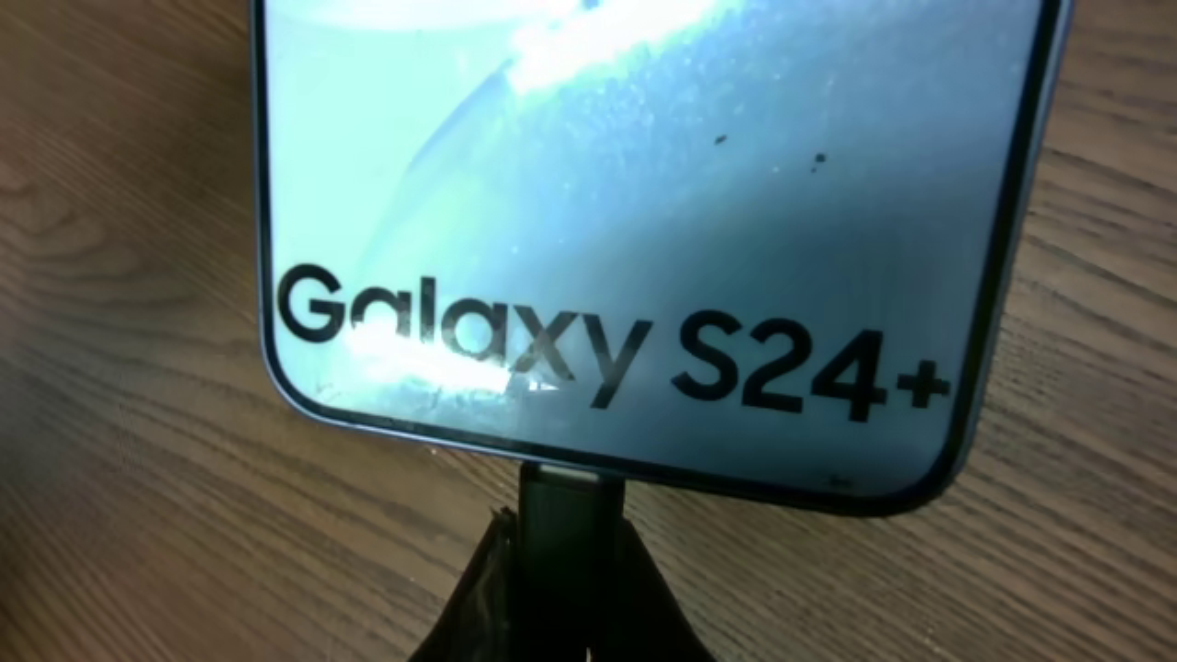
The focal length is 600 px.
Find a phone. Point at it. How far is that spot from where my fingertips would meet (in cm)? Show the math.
Where the fingertips would meet: at (581, 547), depth ≈ 9.5 cm
Phone: at (642, 184), depth ≈ 5.6 cm
Ahead = object depth − fingertip depth = 5.6 − 9.5 = -3.9 cm
Right of the fingertips ≈ 0.6 cm
Down from the fingertips ≈ -4.8 cm
Total distance = √(ahead² + right² + down²) = √((-3.9)² + 0.6² + (-4.8)²) = 6.2 cm
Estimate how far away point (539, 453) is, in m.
0.06
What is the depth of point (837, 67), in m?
0.05
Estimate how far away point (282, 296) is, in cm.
6.6
